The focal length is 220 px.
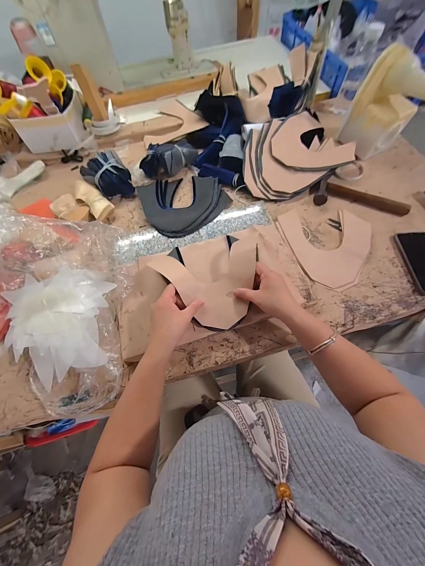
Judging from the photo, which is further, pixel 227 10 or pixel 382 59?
pixel 227 10

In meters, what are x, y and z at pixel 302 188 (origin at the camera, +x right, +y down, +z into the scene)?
(0.237, -0.249, 0.582)

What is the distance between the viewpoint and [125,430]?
0.324 metres

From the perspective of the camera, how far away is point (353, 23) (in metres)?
0.978

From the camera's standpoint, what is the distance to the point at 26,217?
41.4cm

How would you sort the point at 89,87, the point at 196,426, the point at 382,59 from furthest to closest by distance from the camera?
the point at 89,87
the point at 382,59
the point at 196,426

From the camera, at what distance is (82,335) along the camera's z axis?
1.342 feet

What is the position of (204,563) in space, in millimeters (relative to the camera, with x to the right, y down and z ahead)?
(-6, 206, 161)

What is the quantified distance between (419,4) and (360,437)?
4.652ft

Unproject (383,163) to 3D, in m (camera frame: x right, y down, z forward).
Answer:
(0.488, -0.341, 0.628)

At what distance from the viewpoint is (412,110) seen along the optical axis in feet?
1.830

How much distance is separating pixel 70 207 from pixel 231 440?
647 mm

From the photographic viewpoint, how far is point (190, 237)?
1.747 ft

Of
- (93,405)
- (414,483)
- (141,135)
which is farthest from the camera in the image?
(141,135)

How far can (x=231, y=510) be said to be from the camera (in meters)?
0.189

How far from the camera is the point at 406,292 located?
0.466 meters

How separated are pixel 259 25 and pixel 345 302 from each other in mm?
2147

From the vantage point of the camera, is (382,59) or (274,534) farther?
(382,59)

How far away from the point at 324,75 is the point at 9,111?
1.064 metres

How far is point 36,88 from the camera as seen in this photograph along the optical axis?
1.886 ft

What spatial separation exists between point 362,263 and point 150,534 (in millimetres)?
563

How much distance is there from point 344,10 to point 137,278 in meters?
1.503
